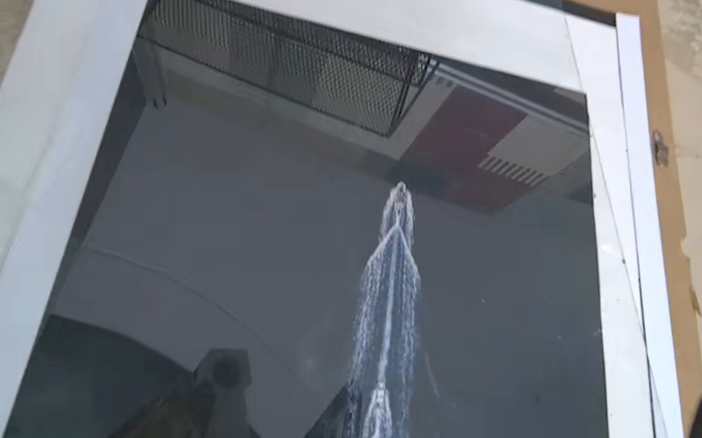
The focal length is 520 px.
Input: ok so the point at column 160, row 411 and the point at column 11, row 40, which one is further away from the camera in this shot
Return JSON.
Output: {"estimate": "point at column 11, row 40"}
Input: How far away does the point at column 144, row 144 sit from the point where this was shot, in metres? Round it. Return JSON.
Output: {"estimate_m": 0.24}
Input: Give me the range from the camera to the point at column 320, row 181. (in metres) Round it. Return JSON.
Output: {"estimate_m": 0.25}
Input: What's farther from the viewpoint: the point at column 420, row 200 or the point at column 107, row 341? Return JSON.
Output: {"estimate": "point at column 420, row 200"}
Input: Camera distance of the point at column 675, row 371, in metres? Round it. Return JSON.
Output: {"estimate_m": 0.26}
